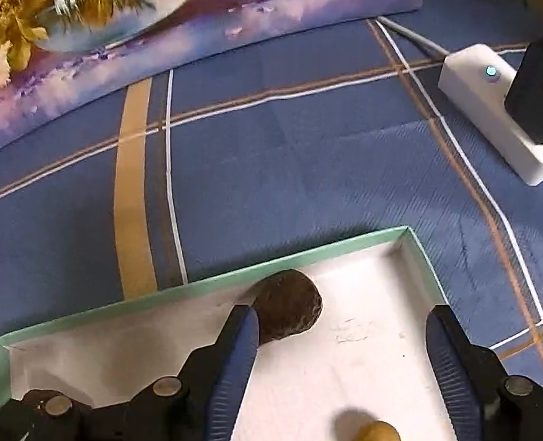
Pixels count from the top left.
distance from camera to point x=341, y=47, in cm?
30.3 cm
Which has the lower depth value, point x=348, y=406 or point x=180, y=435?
point x=180, y=435
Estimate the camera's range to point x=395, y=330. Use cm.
19.4 cm
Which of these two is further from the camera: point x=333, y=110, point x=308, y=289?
point x=333, y=110
